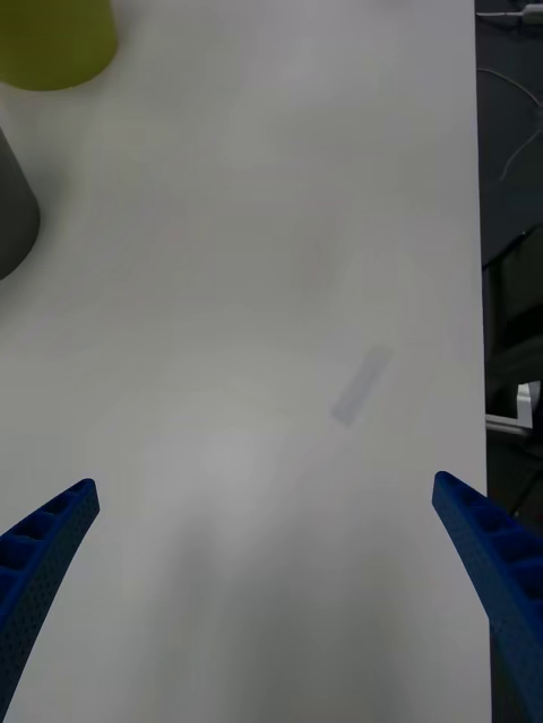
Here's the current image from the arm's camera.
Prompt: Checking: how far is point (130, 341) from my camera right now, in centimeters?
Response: 39.2 centimeters

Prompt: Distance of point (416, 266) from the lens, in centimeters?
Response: 43.0 centimeters

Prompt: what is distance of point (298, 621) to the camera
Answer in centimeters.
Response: 32.4 centimeters

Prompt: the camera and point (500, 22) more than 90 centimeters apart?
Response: Yes

